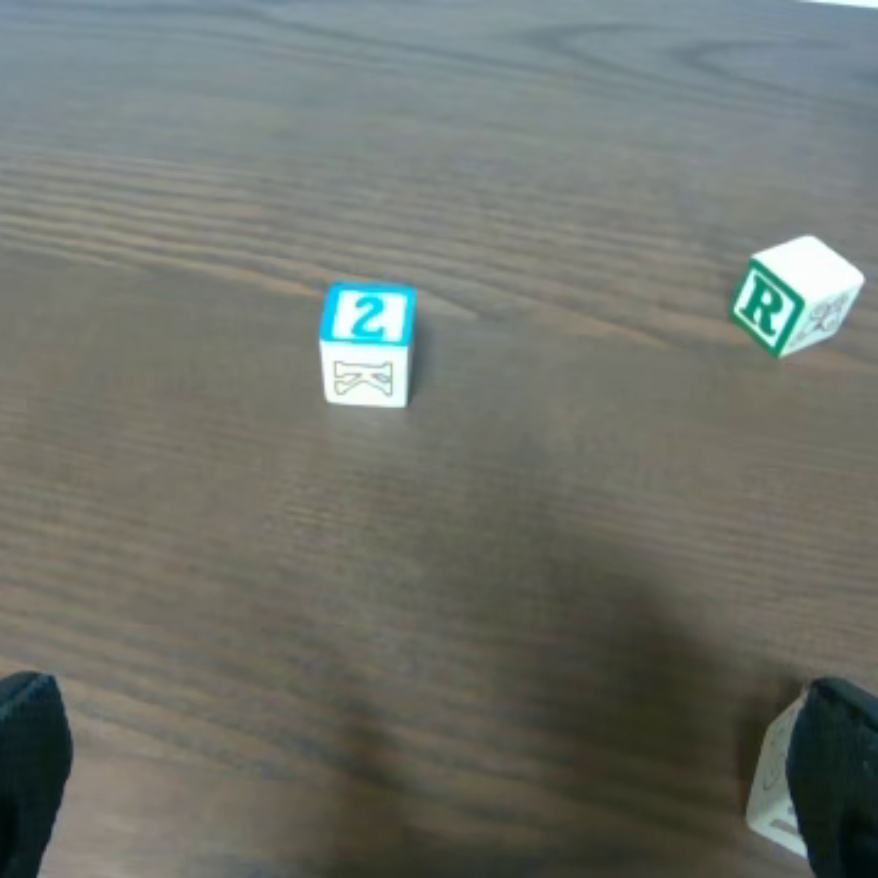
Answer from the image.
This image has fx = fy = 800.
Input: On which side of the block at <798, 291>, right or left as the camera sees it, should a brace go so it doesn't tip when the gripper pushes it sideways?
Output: right
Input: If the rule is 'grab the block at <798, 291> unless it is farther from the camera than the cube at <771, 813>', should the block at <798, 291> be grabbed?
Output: no
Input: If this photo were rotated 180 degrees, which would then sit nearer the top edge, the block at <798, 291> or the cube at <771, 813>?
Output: the cube
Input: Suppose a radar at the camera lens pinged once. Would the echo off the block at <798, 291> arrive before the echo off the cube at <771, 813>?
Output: no
